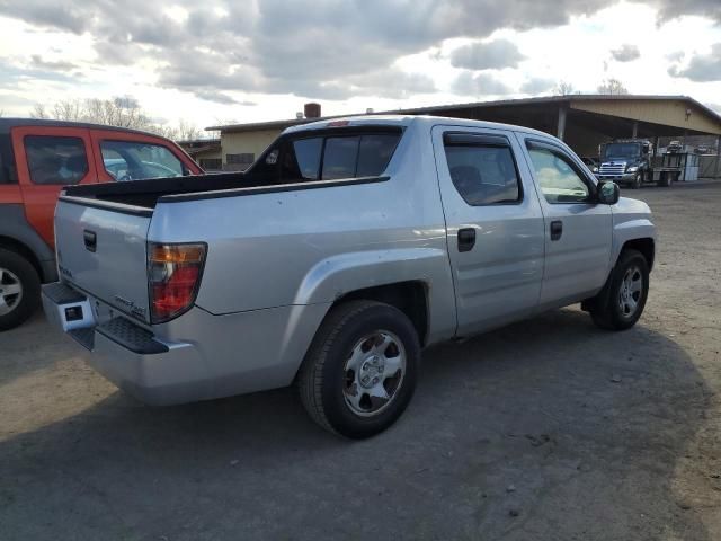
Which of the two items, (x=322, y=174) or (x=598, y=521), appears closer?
(x=598, y=521)

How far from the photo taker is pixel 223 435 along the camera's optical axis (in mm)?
3562

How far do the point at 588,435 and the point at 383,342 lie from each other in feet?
4.54

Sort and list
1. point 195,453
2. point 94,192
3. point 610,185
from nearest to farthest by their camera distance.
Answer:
point 195,453, point 94,192, point 610,185

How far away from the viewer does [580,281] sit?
16.1ft

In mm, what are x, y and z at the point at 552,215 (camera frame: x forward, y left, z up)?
(4480, -1465, 417)

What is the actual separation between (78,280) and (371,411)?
191 centimetres

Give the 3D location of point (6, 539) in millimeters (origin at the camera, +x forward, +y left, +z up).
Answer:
(2572, 1551, -1177)

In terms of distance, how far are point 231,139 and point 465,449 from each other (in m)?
34.3

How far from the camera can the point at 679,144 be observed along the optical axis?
59000mm

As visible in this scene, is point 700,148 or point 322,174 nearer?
point 322,174

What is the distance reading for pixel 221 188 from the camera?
4785 millimetres

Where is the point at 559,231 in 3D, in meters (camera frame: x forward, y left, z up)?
(4.53, -1.53, 0.30)

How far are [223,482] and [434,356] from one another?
236cm

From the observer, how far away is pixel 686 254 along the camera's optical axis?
1035cm

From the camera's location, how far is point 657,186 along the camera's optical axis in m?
34.8

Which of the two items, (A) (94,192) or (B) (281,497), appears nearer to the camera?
(B) (281,497)

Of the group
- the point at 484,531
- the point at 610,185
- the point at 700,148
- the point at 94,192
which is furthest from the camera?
the point at 700,148

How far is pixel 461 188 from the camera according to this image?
3.85 meters

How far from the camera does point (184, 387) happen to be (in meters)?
2.80

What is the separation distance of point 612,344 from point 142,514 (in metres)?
4.17

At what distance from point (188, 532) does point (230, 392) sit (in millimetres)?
667

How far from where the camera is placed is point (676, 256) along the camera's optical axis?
33.1 ft
